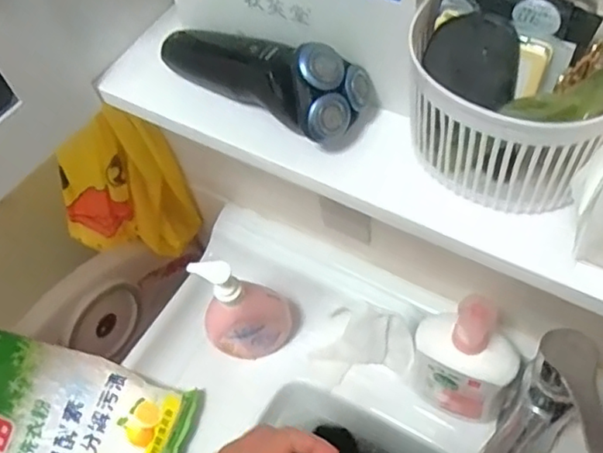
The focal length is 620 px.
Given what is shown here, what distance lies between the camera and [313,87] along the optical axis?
0.364 meters

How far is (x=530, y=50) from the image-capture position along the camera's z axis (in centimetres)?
30.9

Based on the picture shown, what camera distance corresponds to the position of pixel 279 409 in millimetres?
686

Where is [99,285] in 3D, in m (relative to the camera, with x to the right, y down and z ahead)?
(-0.248, 0.073, 0.756)

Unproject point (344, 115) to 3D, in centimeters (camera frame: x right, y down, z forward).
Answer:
(2.6, -6.7, 37.2)

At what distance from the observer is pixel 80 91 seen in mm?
443

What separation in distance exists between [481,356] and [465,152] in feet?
0.837

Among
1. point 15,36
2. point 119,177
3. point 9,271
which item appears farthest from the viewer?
point 9,271

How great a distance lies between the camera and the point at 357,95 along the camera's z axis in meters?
0.378

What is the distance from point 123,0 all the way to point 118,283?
1.369 feet

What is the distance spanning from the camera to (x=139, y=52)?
1.559 ft

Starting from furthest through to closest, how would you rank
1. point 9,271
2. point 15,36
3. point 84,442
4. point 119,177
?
point 9,271, point 119,177, point 84,442, point 15,36

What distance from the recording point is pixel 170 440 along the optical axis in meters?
0.636

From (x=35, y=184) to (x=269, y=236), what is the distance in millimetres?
387

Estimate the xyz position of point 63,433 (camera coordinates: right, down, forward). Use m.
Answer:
(-0.238, 0.206, 0.615)

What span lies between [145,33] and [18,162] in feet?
0.454

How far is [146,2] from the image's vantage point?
464 millimetres

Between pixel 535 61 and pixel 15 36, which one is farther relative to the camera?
pixel 15 36

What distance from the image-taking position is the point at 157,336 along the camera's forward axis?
0.702m

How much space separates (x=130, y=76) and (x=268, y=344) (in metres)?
0.336

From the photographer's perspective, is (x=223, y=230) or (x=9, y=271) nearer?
(x=223, y=230)

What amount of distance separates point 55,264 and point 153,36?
1.913 feet
